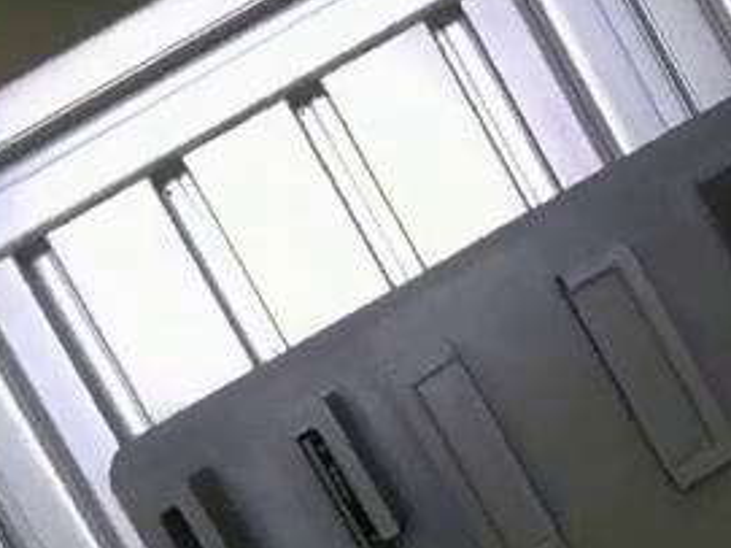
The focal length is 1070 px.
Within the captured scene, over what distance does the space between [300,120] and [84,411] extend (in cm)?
9.1

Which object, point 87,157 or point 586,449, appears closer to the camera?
point 586,449

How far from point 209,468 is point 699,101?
152mm

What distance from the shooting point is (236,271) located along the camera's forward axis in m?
0.273

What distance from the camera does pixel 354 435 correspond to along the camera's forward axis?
257 mm

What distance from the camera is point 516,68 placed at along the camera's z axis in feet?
0.893

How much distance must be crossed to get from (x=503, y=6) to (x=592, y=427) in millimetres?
107

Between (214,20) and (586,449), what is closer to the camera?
(586,449)

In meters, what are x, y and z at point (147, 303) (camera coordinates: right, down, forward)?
(-0.054, 0.008, 0.272)

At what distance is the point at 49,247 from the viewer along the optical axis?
0.910 ft

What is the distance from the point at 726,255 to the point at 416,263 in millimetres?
76

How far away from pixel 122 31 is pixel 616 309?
0.458 feet

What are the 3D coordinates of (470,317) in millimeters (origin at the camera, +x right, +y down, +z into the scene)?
(26, 11, 259)

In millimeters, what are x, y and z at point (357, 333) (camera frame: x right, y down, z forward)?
(-2, 15, 261)

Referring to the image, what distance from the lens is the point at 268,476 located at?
0.259 m

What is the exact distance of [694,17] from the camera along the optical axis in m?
0.270

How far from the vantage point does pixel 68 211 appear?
0.275 metres

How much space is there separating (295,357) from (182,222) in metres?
0.046

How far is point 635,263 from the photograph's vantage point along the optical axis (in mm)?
248

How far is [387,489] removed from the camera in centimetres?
25.6
